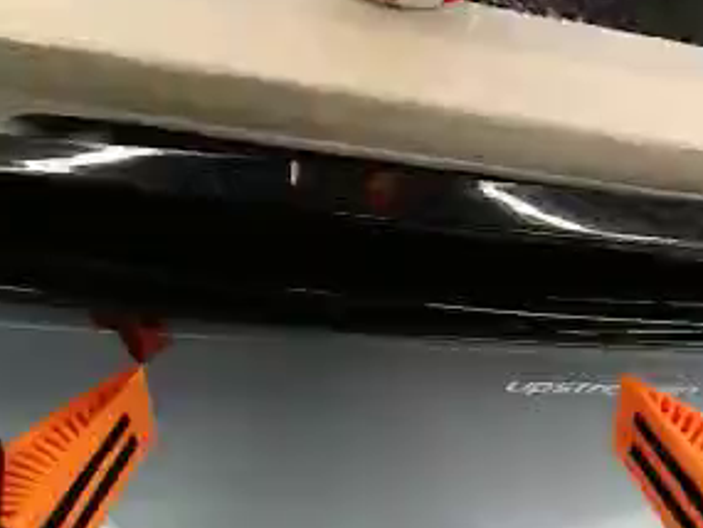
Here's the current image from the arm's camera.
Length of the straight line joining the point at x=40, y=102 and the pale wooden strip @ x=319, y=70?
approx 0.084 m
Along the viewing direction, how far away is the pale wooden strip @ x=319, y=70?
Somewhere near 0.173 m.
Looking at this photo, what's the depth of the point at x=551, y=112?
Around 0.177 m.
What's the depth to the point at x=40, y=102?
Close to 0.182 m.
